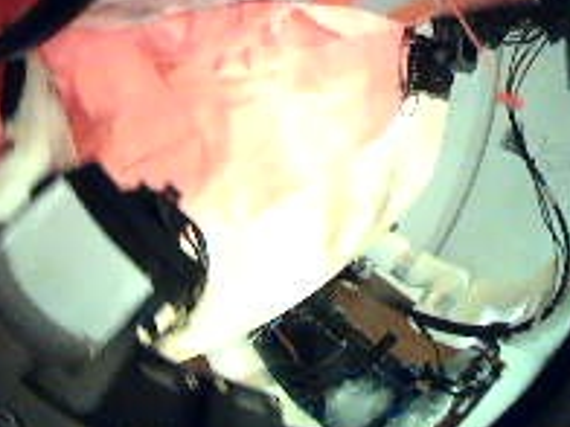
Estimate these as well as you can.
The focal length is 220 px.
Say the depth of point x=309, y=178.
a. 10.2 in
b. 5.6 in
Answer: a
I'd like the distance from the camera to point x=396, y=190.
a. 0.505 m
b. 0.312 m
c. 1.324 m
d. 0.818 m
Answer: a
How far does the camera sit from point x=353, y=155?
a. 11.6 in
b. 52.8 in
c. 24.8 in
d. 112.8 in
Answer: a
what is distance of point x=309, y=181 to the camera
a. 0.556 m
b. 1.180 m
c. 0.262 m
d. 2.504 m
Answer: c
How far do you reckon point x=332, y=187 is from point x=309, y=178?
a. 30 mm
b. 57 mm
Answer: b
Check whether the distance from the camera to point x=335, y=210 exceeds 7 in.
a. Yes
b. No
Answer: a
